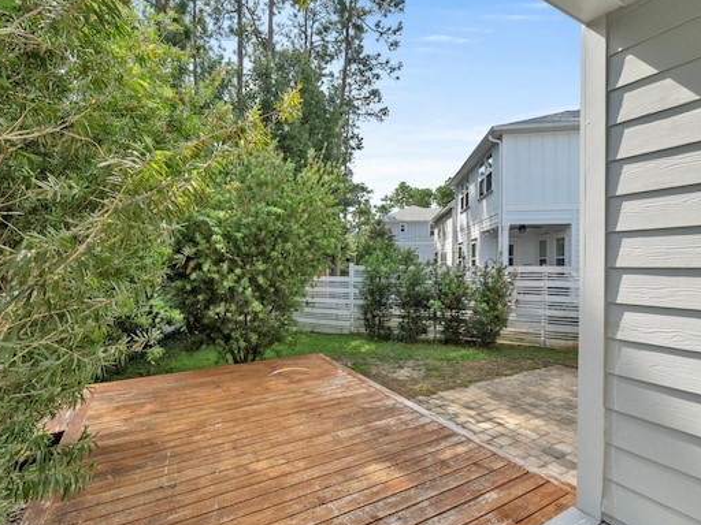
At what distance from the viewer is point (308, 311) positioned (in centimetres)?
762

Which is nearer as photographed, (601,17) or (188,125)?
(601,17)

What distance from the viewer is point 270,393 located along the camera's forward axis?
10.5 ft

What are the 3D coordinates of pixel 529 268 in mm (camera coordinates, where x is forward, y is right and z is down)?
(6848, 3153, 112)

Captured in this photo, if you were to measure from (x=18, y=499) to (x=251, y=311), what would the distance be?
3.17 meters

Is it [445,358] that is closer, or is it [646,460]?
[646,460]

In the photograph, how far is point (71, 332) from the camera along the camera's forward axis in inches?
37.7

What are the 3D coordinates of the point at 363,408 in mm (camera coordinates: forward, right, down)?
(2950, 96, 1143)

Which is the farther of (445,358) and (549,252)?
(549,252)

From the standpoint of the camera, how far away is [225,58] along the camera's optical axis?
1074 centimetres

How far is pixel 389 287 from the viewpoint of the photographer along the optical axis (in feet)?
22.7

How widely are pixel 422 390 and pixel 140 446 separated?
2.97 metres

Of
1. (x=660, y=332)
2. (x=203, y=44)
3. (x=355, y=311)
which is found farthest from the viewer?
(x=203, y=44)

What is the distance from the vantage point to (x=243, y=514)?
173 cm

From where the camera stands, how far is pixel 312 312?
7.61m

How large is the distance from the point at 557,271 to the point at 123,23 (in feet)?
23.3

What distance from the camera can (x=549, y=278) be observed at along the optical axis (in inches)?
266

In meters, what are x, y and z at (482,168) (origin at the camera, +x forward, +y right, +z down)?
(10.63, 3.63, -2.59)

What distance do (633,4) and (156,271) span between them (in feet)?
7.17

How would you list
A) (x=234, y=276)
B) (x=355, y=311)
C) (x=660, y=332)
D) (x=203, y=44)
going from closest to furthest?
(x=660, y=332) → (x=234, y=276) → (x=355, y=311) → (x=203, y=44)

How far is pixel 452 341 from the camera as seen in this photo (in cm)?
672

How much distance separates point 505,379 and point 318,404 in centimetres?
294

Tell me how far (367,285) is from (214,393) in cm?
421
